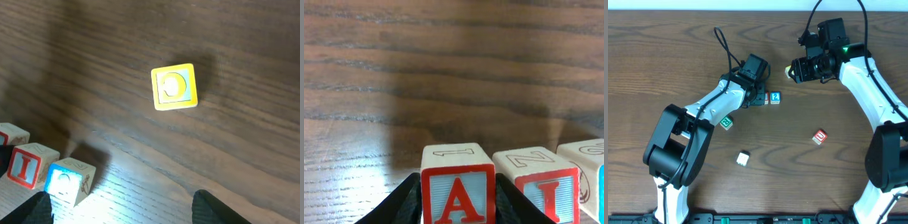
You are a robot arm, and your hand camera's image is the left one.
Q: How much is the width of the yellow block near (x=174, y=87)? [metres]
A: Looks like 0.029m.
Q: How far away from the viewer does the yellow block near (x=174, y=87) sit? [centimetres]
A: 17.2cm, roughly.
